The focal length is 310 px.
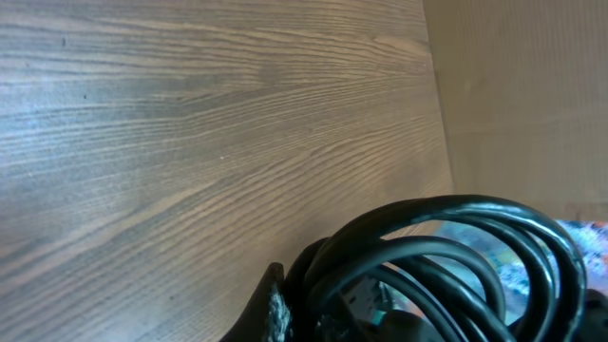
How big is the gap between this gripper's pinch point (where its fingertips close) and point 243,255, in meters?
0.268

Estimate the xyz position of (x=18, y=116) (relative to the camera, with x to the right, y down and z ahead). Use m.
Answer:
(-0.208, -0.040, 0.222)

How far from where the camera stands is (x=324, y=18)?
0.469 metres

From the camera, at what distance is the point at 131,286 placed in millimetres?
267

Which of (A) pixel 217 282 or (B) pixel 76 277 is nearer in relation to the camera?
(B) pixel 76 277

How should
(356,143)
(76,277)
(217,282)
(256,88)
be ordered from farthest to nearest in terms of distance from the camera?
(356,143), (256,88), (217,282), (76,277)

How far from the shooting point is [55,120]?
0.236m

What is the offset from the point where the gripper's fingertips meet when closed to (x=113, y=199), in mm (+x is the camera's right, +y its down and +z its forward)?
(-162, -10, 166)

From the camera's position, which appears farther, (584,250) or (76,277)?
(584,250)

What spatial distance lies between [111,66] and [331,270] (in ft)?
0.913

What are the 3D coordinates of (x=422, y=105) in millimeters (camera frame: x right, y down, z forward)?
(262, -146, 688)

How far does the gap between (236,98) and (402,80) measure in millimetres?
407

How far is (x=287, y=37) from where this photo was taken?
1.352 feet

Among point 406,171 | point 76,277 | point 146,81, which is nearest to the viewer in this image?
point 76,277

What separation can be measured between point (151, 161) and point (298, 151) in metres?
0.188

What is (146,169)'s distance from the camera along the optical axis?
0.921ft

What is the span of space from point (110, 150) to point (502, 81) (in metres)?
0.732

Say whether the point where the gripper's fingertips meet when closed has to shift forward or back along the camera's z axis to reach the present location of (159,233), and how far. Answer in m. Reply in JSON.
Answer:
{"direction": "forward", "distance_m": 0.190}

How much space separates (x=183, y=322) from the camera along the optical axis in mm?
297

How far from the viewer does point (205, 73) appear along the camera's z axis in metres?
0.327

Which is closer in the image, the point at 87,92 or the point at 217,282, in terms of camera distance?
the point at 87,92

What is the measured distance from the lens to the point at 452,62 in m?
0.716

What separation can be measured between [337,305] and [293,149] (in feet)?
1.136

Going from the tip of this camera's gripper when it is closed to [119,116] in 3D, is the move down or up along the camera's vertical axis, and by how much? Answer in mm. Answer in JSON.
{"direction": "up", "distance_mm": 82}

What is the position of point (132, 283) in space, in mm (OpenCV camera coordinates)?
(-151, 98, 268)

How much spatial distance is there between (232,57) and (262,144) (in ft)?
0.345

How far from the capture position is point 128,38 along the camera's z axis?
27.6 centimetres
